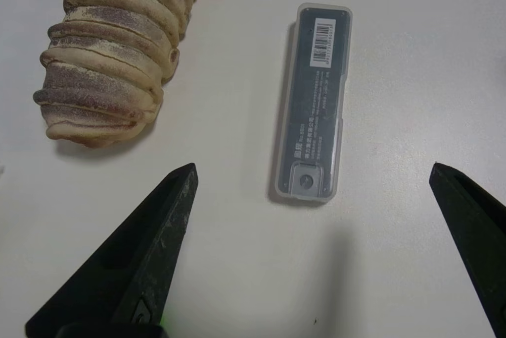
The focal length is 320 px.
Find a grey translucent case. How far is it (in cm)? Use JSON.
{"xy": [312, 104], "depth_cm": 18.9}
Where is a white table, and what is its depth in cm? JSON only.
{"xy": [441, 99], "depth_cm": 20.3}
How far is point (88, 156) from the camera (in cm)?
20.4
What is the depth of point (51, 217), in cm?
19.8
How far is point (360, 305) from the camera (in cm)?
18.1
